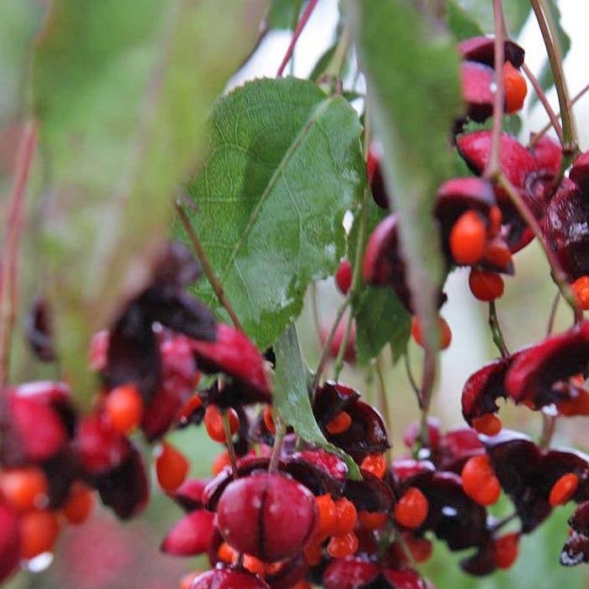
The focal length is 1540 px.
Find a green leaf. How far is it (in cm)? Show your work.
Pixel: (276, 197)
Edges: (254, 340), (294, 81)
Span in pixels = √((294 − 254)² + (340 − 81)²) = 262 px
Physical span ≈ 3.9 cm
Depth = focal length × physical span / span in pixels = 1540 × 3.9 / 262 = 22.9 cm
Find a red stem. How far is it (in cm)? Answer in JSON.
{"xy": [12, 269], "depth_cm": 17.3}
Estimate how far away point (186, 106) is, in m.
0.164
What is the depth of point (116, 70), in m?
0.167
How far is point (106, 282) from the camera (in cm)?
15.8
